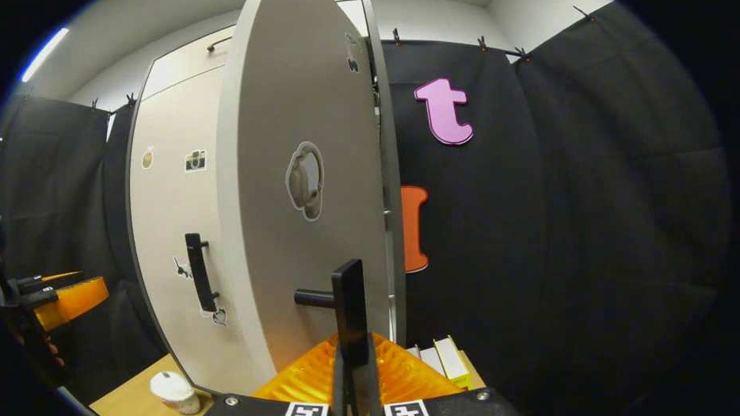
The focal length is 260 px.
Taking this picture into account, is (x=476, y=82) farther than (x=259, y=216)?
Yes

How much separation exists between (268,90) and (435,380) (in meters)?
0.193

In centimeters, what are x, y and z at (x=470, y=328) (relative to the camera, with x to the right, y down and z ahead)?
(39.8, 51.9, 82.9)

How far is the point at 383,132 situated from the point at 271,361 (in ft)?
1.117

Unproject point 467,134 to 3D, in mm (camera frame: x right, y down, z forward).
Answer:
(359, -305, 846)

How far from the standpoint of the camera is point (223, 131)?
0.110m

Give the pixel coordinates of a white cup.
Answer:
(174, 391)

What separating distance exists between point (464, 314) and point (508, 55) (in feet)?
4.334

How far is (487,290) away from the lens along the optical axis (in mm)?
830

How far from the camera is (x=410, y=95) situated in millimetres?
861

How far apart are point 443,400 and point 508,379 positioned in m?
1.244

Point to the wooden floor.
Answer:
(136, 410)

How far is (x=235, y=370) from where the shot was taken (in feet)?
1.114

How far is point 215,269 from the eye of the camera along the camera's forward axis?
325 mm

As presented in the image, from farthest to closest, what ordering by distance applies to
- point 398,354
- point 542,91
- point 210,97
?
point 542,91 → point 210,97 → point 398,354

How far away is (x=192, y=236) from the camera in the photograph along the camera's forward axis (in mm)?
291

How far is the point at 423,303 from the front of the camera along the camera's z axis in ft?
2.791

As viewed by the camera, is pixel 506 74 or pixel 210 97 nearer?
pixel 210 97

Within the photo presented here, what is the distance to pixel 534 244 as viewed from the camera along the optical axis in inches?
32.15
